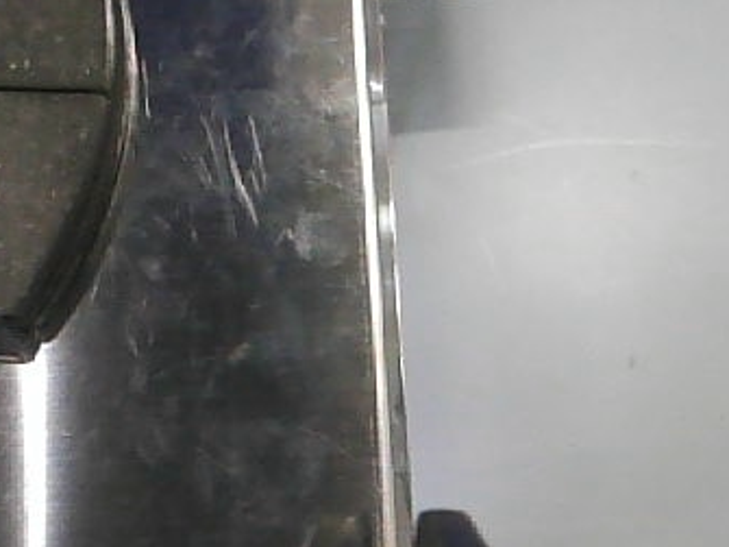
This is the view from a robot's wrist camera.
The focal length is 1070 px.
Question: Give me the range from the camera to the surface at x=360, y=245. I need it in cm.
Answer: roughly 24.4 cm

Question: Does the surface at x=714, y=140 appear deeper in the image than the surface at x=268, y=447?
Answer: yes

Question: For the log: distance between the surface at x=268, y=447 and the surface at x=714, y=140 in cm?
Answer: roughly 85.3 cm

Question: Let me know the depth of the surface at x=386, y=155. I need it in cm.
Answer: roughly 25.9 cm

